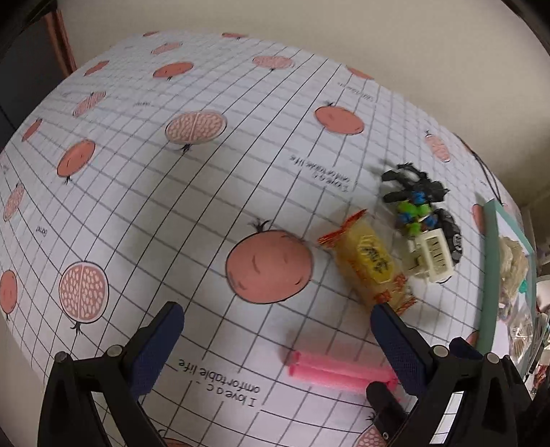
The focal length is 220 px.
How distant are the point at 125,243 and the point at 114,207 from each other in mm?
43

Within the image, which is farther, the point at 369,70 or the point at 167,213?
the point at 369,70

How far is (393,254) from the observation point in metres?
0.197

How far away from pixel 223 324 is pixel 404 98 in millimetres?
490

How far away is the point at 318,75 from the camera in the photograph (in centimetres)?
31.4

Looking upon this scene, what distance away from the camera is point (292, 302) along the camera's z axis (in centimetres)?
16.7

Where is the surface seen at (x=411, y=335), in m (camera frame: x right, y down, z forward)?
(0.057, 0.045, 0.070)

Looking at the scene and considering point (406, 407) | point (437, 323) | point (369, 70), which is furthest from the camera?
point (369, 70)

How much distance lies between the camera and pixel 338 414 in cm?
13.0

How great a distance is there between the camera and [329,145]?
0.790ft

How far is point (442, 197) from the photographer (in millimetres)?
215

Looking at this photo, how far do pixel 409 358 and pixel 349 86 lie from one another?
394 millimetres

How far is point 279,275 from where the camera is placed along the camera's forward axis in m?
0.174

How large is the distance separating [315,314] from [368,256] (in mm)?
63

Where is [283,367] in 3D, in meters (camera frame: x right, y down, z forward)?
(0.007, 0.111, 0.145)

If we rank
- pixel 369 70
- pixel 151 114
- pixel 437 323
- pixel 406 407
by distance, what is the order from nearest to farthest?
pixel 406 407 → pixel 437 323 → pixel 151 114 → pixel 369 70

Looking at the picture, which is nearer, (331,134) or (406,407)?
(406,407)

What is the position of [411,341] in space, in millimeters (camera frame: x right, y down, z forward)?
(54, 45, 66)

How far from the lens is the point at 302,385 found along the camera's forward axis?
0.140 meters

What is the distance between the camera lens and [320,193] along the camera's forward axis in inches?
8.33

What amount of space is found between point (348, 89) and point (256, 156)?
230 mm

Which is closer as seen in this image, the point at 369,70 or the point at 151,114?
the point at 151,114

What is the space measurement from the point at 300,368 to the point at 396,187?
218mm
